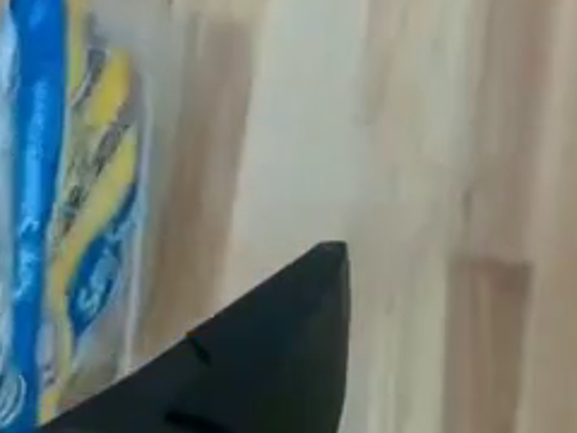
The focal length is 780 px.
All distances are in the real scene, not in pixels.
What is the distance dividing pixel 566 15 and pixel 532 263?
4.52 inches

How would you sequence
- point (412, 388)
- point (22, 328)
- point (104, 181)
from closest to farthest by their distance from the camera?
point (22, 328) < point (104, 181) < point (412, 388)

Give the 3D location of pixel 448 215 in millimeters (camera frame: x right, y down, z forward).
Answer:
(69, -1, 332)

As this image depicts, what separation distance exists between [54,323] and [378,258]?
145 mm

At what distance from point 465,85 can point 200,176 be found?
12.0 cm

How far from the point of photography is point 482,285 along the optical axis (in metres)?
0.331

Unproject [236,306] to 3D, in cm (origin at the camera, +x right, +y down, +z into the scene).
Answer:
(-0.5, 0.9, 8.5)

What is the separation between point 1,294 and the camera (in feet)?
0.653

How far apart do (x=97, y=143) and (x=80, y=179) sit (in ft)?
0.037

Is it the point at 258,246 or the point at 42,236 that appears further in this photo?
the point at 258,246

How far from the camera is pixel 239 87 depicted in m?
0.330

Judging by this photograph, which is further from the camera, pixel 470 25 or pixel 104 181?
pixel 470 25

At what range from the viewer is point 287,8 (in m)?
0.332

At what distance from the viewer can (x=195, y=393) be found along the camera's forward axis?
0.068m

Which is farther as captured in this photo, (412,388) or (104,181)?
(412,388)

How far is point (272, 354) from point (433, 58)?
0.282 meters

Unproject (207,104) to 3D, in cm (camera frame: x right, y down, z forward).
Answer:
(-3.2, -4.7, 32.9)

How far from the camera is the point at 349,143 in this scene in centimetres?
33.2

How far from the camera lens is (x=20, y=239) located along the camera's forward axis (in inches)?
7.78

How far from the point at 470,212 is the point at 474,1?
3.75 inches

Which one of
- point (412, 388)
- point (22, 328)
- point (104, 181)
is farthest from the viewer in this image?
point (412, 388)

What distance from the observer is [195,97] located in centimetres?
32.9

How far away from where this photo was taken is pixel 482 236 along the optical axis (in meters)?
0.332
